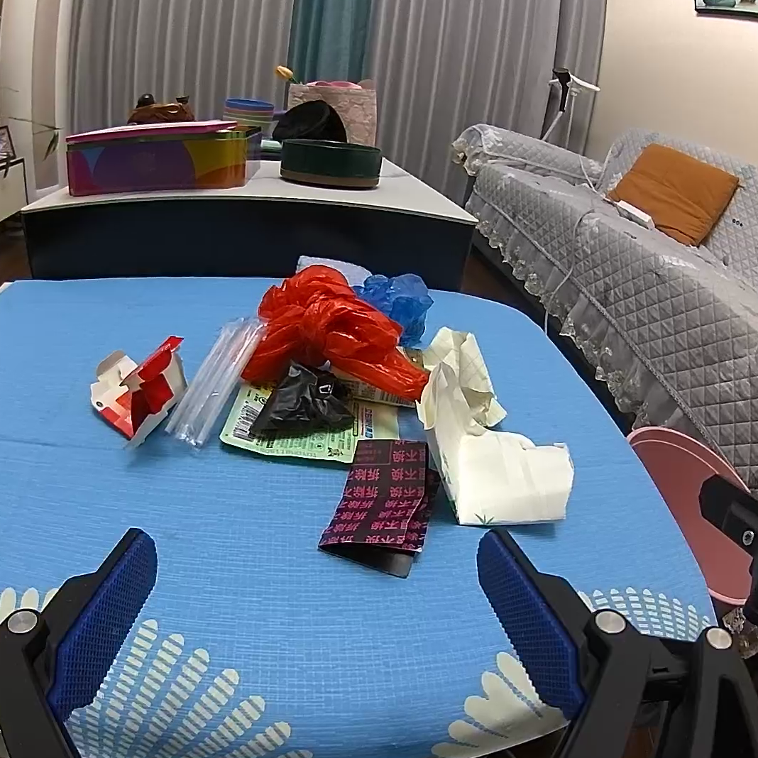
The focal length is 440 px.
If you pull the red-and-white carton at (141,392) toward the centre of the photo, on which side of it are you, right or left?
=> right
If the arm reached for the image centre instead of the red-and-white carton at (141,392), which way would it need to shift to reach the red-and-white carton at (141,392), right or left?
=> left
